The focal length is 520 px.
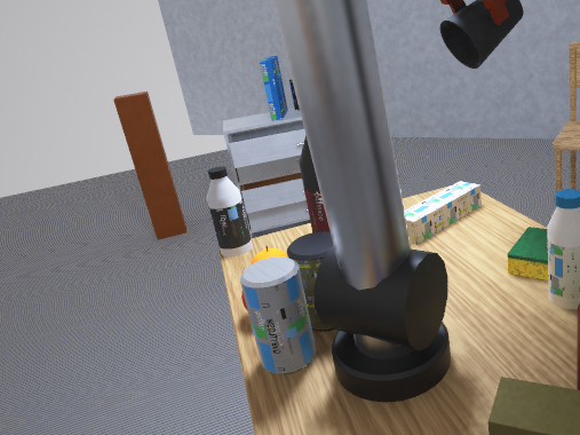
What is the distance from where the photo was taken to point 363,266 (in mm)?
501

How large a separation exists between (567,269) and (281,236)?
529 millimetres

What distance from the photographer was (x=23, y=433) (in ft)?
6.323

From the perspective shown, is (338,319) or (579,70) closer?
(338,319)

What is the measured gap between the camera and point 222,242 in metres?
0.939

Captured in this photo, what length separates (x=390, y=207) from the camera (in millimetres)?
478

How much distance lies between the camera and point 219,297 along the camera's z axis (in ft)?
8.204

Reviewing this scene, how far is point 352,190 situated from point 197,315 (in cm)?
203.0

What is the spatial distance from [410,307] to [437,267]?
2.58 inches

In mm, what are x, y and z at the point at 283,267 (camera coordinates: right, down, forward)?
(-6, 56, 594)

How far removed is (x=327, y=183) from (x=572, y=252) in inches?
12.52

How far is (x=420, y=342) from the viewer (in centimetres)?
51.6

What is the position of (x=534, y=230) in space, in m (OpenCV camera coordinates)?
(0.363, 0.021, 0.730)

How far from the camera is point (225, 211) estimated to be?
91.2 cm

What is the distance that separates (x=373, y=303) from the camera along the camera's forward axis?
0.506m
